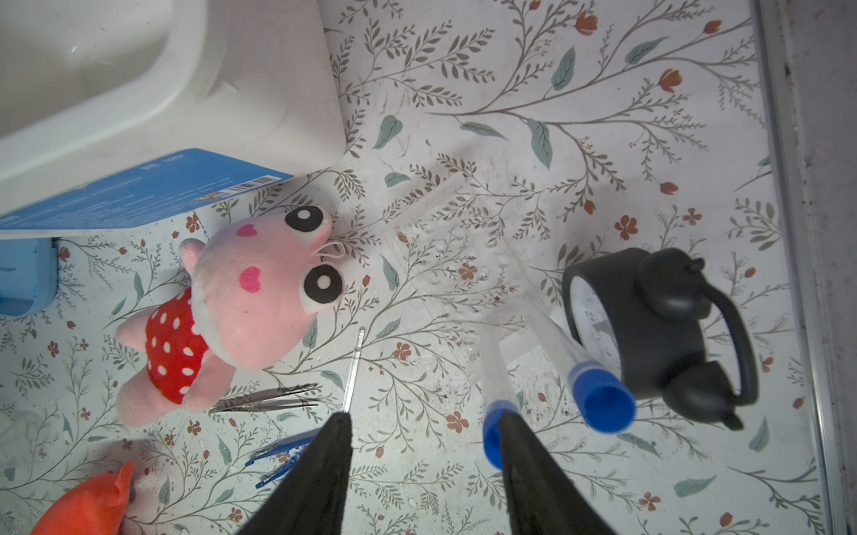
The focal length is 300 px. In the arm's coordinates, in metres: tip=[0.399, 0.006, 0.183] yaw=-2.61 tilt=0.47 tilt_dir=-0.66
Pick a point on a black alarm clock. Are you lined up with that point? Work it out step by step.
Black alarm clock: at (638, 298)
Going straight down, the gripper lands at: (458, 316)
Gap right in the picture ≈ 0.103 m
Gap up in the picture ≈ 0.029 m
Picture right, in the arm's axes = (cos(yaw), sin(yaw)) = (cos(-2.61), sin(-2.61)) = (-0.862, -0.507)
Picture up, in the arm's axes = (-sin(yaw), cos(yaw)) = (0.507, -0.862)
Move = gap right · picture right + gap up · picture up = 0.103 · (-0.862, -0.507) + 0.029 · (0.507, -0.862) = (-0.074, -0.077) m
Target = tip + move = (0.399, 0.006) + (-0.074, -0.077) = (0.325, -0.071) m
Length of the move = √((-0.074)² + (-0.077)²) = 0.107 m
Lined up (within 0.02 m)? 0.107 ≥ 0.02, so no
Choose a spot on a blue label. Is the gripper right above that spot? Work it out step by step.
Blue label: at (185, 181)
Going straight down, the gripper lands at: (458, 316)
Gap right in the picture ≈ -0.184 m
Gap up in the picture ≈ 0.098 m
Picture right, in the arm's axes = (cos(yaw), sin(yaw)) = (cos(-2.61), sin(-2.61)) = (-0.862, -0.507)
Picture up, in the arm's axes = (-sin(yaw), cos(yaw)) = (0.507, -0.862)
Move = gap right · picture right + gap up · picture up = -0.184 · (-0.862, -0.507) + 0.098 · (0.507, -0.862) = (0.208, 0.009) m
Target = tip + move = (0.399, 0.006) + (0.208, 0.009) = (0.607, 0.015) m
Length of the move = √(0.208² + 0.009²) = 0.208 m
Lined up (within 0.02 m)? 0.208 ≥ 0.02, so no
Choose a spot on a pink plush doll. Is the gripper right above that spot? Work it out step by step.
Pink plush doll: at (263, 283)
Going straight down, the gripper lands at: (458, 316)
Gap right in the picture ≈ -0.129 m
Gap up in the picture ≈ 0.032 m
Picture right, in the arm's axes = (cos(yaw), sin(yaw)) = (cos(-2.61), sin(-2.61)) = (-0.862, -0.507)
Picture up, in the arm's axes = (-sin(yaw), cos(yaw)) = (0.507, -0.862)
Move = gap right · picture right + gap up · picture up = -0.129 · (-0.862, -0.507) + 0.032 · (0.507, -0.862) = (0.127, 0.038) m
Target = tip + move = (0.399, 0.006) + (0.127, 0.038) = (0.526, 0.044) m
Length of the move = √(0.127² + 0.038²) = 0.133 m
Lined up (within 0.02 m)? 0.133 ≥ 0.02, so no
